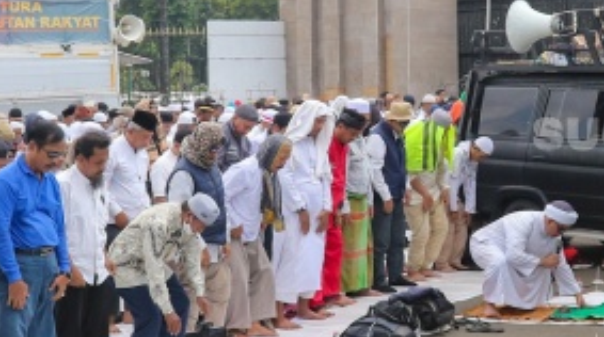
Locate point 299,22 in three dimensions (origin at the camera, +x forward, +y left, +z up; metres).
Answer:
(28.93, 0.05, 3.23)

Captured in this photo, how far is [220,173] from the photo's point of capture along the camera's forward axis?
34.2ft

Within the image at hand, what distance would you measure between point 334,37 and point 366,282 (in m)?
16.0

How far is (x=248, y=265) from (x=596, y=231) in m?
4.35

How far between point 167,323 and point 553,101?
6.25 meters

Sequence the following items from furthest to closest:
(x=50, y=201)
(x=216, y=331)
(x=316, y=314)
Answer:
(x=316, y=314)
(x=216, y=331)
(x=50, y=201)

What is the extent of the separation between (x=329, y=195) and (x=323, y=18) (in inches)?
671

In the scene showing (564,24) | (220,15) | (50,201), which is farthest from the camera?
(220,15)

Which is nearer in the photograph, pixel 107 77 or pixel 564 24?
pixel 564 24

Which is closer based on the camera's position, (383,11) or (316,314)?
(316,314)

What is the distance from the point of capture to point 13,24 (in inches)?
892

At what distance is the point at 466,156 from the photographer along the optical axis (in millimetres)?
13923

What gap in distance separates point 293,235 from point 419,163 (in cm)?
279

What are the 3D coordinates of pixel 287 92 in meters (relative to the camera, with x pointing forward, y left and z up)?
(29.62, 0.34, 1.71)

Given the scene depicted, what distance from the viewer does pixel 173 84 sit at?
119 feet

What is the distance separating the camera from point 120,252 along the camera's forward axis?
28.6 feet

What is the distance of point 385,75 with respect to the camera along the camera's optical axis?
27.2 metres

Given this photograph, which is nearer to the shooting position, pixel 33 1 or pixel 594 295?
pixel 594 295

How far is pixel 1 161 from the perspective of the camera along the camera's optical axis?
30.2 feet

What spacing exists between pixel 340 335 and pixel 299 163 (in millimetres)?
1865

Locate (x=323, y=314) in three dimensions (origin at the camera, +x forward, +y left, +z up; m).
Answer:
(11.73, -0.18, -1.30)

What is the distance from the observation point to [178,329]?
8.71 metres

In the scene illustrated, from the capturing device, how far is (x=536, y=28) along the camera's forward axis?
1898 cm
